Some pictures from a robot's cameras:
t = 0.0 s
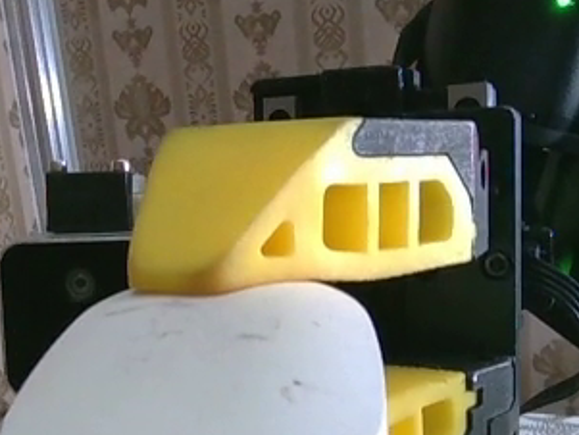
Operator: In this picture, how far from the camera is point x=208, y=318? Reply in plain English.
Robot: About 8.6 centimetres from the camera.
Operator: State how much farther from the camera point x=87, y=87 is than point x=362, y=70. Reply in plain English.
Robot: That's about 64.4 centimetres.
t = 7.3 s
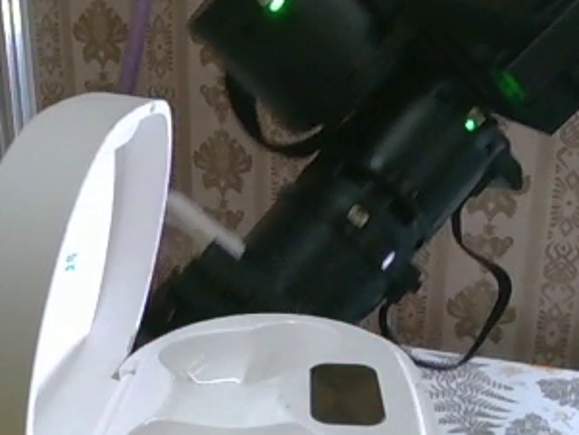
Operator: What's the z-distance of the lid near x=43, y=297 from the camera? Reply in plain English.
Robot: It's 6.6 centimetres away.
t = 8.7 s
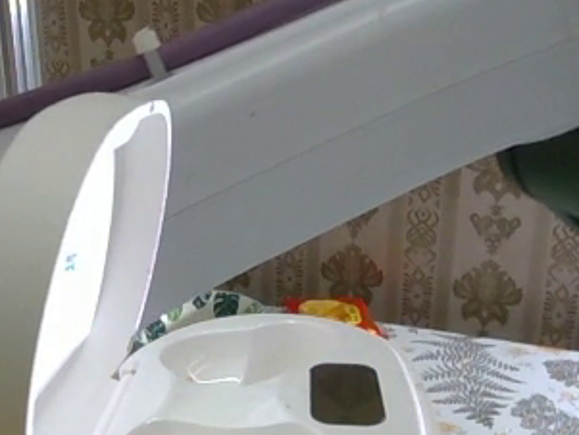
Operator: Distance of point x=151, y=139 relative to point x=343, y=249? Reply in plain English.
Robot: Best guess: 71.0 centimetres.
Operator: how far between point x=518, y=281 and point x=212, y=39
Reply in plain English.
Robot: My estimate is 62.3 centimetres.
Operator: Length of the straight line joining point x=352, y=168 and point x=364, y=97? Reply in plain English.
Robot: Just about 1.9 centimetres.
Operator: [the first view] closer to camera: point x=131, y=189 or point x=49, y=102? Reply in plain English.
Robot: Point x=131, y=189 is nearer the lens.
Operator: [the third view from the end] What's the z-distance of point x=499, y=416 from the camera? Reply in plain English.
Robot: Point x=499, y=416 sits about 14.6 centimetres away.
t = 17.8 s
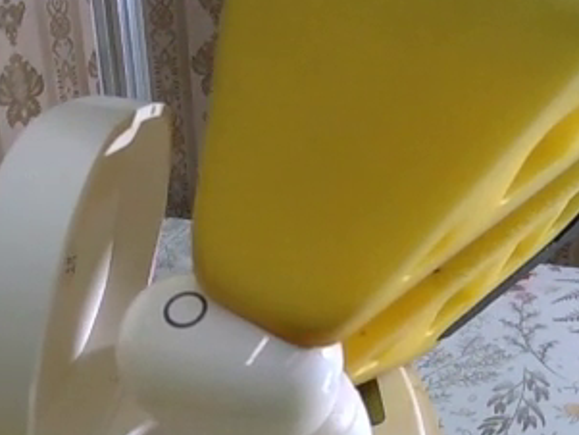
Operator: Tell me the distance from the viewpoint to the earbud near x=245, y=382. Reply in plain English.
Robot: Its depth is about 6.3 centimetres.
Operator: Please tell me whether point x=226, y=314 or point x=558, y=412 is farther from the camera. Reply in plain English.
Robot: It's point x=558, y=412.
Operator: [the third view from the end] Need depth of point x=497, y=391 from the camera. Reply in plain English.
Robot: Around 66.3 centimetres.
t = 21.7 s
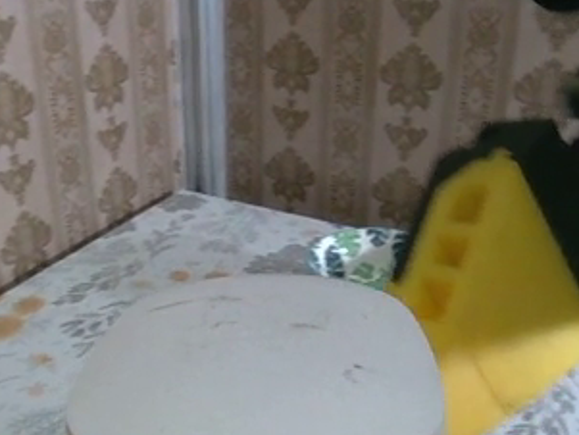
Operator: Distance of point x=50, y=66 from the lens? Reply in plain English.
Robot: Maybe 71.1 centimetres.
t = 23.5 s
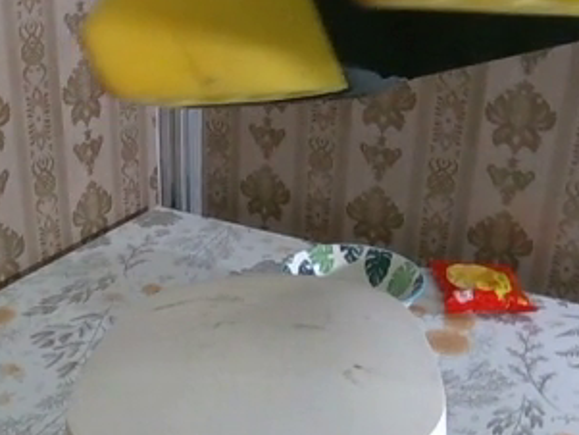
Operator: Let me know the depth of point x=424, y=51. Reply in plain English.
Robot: I'd estimate 18.1 centimetres.
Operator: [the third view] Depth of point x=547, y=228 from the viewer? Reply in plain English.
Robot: The camera is 73.6 centimetres from point x=547, y=228.
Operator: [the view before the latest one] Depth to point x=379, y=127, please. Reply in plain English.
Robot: Somewhere near 84.2 centimetres.
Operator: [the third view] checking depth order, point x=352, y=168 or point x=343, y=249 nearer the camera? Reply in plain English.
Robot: Going with point x=352, y=168.
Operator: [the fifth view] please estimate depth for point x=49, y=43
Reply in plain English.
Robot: It's 70.3 centimetres away.
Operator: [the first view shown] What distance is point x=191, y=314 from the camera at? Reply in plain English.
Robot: 8.7 centimetres from the camera.
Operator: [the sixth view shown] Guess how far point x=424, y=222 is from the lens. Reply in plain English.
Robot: Somewhere near 84.0 centimetres.
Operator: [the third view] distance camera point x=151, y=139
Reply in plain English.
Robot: It's 10.2 centimetres away.
